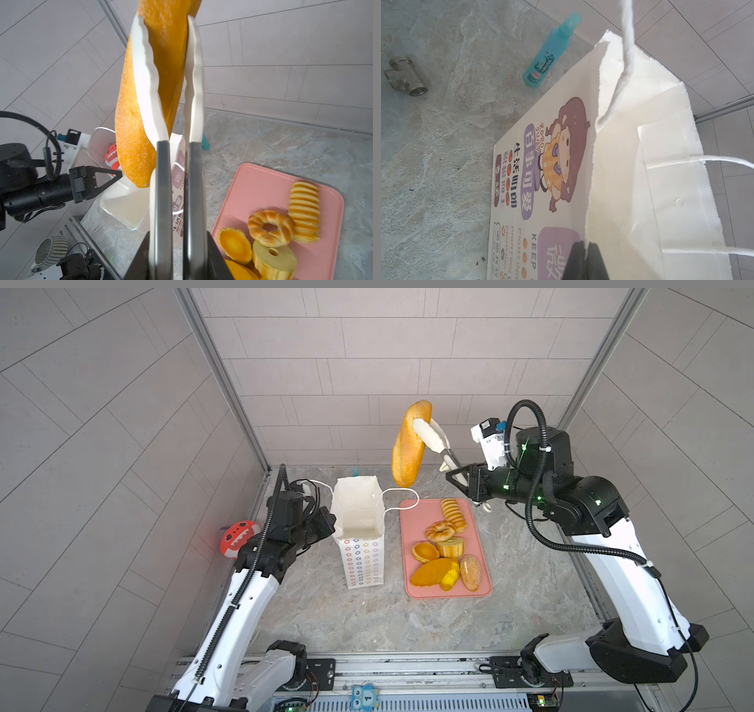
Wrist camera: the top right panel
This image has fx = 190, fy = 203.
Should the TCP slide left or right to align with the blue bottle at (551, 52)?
Left.
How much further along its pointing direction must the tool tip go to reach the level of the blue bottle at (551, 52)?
28.0 centimeters.
